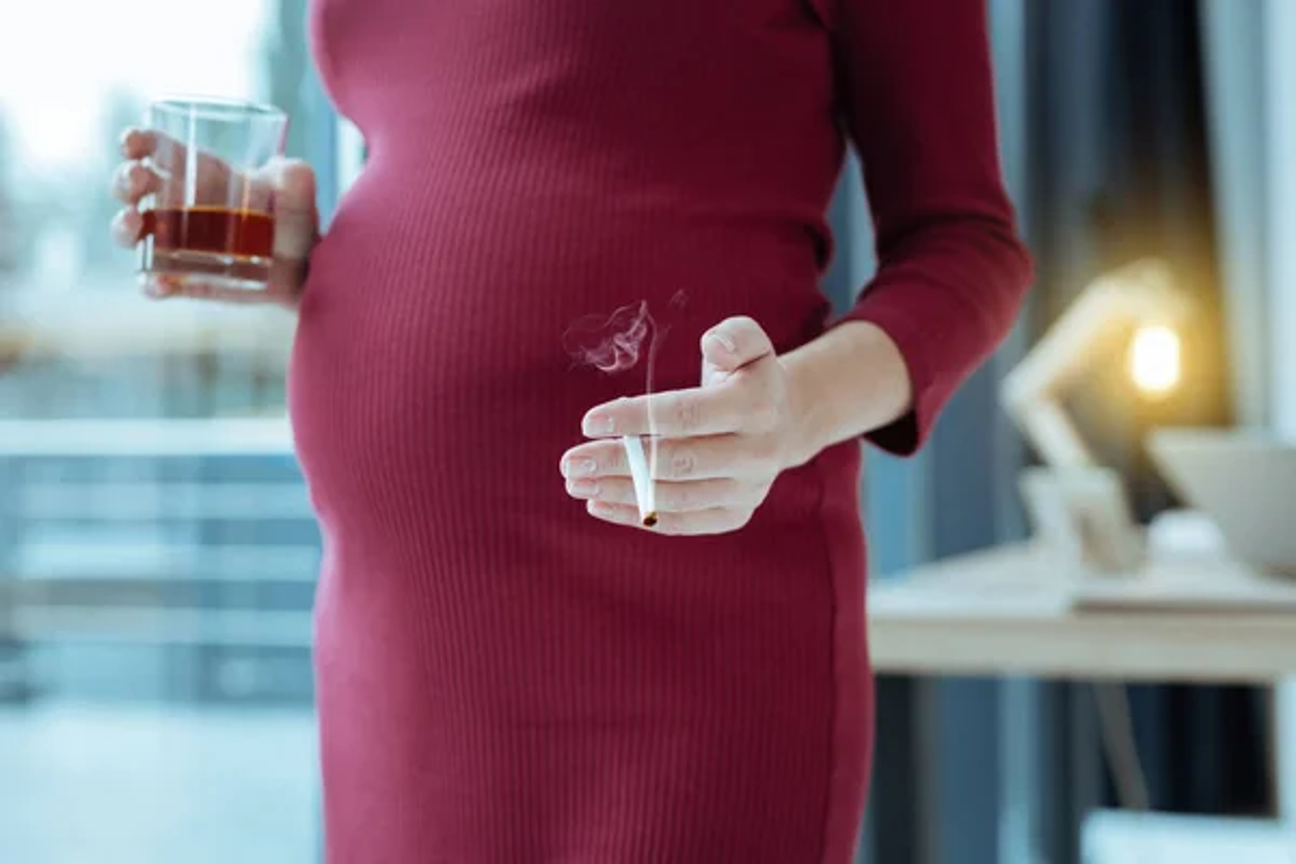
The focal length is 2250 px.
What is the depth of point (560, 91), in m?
1.19
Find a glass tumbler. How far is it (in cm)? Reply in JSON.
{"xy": [212, 191], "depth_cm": 133.6}
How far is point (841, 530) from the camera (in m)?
1.22
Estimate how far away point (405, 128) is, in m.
1.25
